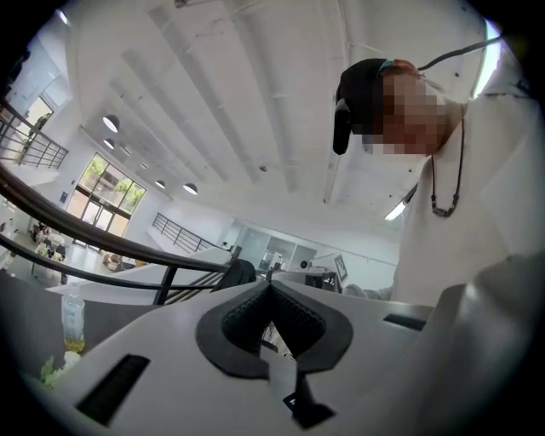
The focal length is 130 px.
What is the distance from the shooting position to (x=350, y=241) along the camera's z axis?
324.3 centimetres

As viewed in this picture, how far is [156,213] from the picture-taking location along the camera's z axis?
591.1 centimetres

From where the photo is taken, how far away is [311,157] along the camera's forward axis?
2801mm

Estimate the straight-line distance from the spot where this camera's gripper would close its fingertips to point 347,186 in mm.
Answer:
3435

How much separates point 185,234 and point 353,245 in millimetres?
6395

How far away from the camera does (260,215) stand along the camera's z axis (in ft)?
15.18

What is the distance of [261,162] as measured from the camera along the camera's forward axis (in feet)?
12.12

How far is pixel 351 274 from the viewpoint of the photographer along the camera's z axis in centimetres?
290.2

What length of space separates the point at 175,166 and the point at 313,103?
614.0cm

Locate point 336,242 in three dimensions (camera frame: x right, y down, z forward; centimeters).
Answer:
(187.2, 69.2, 339.0)

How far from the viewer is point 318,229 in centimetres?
372.6

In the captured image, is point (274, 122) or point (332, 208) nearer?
point (274, 122)

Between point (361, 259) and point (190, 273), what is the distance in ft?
13.73

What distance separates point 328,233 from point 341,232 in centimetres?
39.9

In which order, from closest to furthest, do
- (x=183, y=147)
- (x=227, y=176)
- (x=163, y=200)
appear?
(x=183, y=147), (x=227, y=176), (x=163, y=200)

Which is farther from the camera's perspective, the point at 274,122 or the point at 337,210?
the point at 337,210

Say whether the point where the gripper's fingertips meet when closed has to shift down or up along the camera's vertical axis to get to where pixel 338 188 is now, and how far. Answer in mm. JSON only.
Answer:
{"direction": "up", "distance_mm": 804}

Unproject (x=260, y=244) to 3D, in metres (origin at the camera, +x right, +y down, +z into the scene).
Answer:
(-0.488, 1.229, 5.778)

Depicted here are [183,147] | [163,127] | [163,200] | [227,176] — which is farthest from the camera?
[163,200]

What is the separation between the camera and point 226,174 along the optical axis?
16.426ft

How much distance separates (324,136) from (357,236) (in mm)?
2735

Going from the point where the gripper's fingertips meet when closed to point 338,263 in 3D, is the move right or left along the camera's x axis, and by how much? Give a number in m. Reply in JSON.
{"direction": "right", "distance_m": 0.132}

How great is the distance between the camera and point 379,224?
3.10 meters

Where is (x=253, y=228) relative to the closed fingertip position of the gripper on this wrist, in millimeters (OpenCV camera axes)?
(-831, 451, 5880)

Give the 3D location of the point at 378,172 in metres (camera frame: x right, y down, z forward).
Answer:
(2.194, -0.930, 2.096)

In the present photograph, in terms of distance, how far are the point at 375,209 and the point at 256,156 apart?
12.189ft

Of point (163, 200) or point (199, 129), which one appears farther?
point (163, 200)
